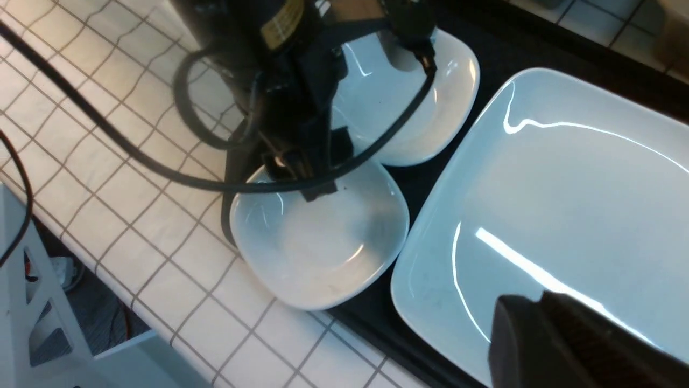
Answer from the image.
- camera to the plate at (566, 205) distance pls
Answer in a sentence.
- In this image, the depth of the plate at (566, 205) is roughly 373mm.
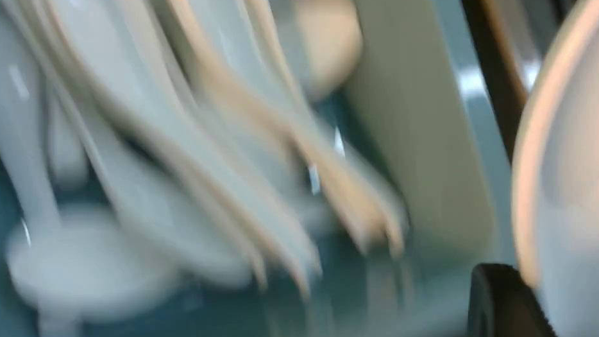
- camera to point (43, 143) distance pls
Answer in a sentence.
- In this image, the depth of point (43, 143) is roughly 257mm.
